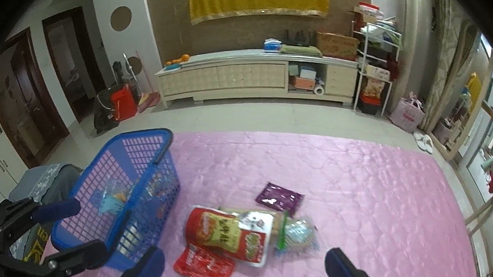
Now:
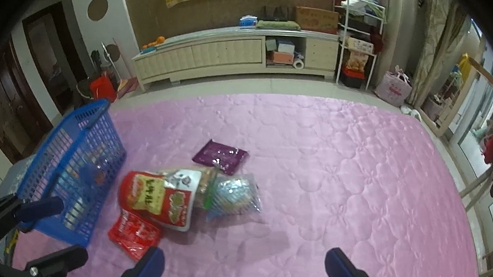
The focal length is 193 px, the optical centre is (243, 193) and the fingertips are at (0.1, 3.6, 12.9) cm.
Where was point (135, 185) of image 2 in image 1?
[205, 223]
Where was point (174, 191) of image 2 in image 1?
[250, 232]
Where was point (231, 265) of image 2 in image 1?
out of view
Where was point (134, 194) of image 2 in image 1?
[206, 232]
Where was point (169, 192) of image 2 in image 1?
[245, 233]
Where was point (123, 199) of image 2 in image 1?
[191, 235]
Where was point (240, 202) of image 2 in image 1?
[305, 242]
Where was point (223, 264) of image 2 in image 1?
out of view
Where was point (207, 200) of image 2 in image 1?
[279, 241]
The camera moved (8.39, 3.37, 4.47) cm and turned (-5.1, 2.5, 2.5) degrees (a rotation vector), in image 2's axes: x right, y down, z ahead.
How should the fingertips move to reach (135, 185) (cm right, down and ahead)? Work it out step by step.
Match in image 1: (205, 223)
Lens distortion: too large to triangulate
Depth by eye ≈ 23.9 cm
Right of the camera ≈ -15.2 cm
Down from the camera ≈ -1.0 cm
From the fingertips = (right, down, depth) - fingertips = (-15.2, -1.0, 23.9) - (0.1, 3.6, 12.9) = (-15.3, -4.6, 11.0) cm
Between the fingers? no
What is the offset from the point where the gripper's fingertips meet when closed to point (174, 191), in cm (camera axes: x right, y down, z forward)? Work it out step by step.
Match in image 1: (250, 232)
Lens distortion: small
Without the rotation = (250, 232) rotated by (5.1, -2.5, -2.5) degrees = (243, 214)
Disparity in x = 243 - 174 = 69 px
Pixels from centre = 243 - 243 = 0 px
Depth = (focal length × move right - pixels from centre × move ahead) / disparity = (193 × 8.39 - 0 × 4.47) / 69 = (1619.27 - 0) / 69 = 1619.27 / 69 = 23.5 cm
Right of the camera ≈ -8.8 cm
Down from the camera ≈ -0.2 cm
From the fingertips = (right, down, depth) - fingertips = (-8.8, -0.2, 23.5) - (0.1, 3.6, 12.9) = (-8.9, -3.8, 10.6) cm
Between the fingers? no
